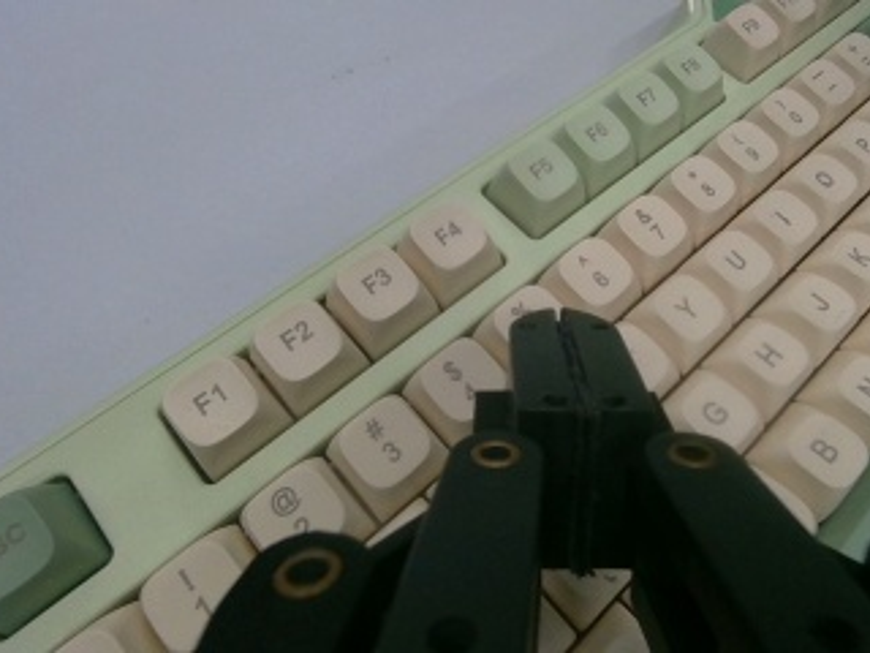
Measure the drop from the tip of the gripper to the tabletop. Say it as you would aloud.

Four centimetres

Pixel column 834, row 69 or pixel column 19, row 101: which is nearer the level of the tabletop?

Pixel column 19, row 101

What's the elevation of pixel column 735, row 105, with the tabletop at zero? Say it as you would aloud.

Three centimetres

